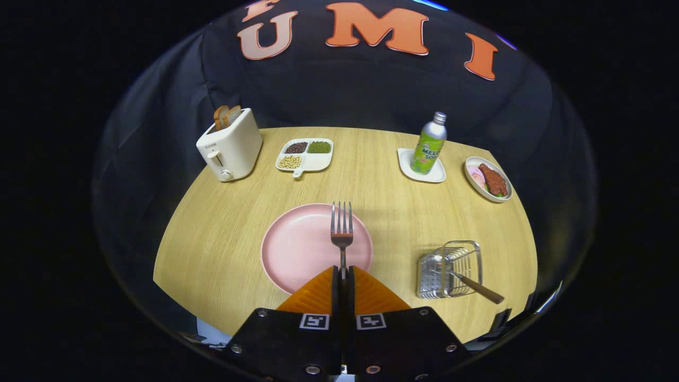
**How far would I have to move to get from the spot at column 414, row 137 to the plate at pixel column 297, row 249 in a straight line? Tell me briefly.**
Estimated: 57.2 cm.

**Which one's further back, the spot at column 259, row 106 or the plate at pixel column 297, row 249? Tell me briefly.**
the spot at column 259, row 106

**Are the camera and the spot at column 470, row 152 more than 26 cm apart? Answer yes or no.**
yes

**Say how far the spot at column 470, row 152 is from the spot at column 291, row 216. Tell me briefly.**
Looks like 66.6 cm.

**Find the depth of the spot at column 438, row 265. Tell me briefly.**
Looks like 24.7 cm.

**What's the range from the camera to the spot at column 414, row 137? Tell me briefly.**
Close to 57.0 cm.

